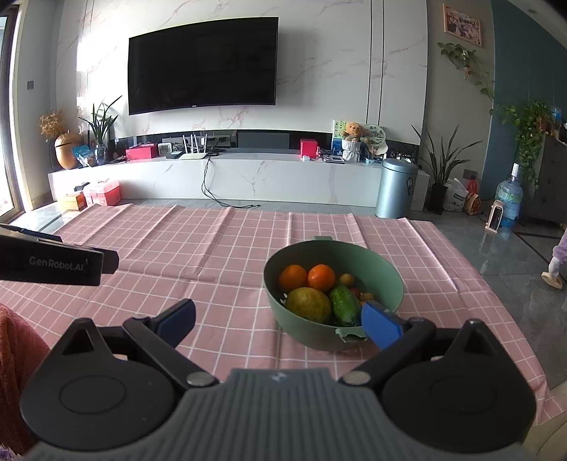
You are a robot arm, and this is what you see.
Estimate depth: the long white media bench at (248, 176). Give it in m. 1.82 m
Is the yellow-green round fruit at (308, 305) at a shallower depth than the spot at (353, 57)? yes
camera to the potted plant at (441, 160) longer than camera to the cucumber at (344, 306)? yes
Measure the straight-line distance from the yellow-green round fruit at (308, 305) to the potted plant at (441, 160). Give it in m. 2.03 m
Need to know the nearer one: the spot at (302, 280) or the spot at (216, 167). the spot at (302, 280)
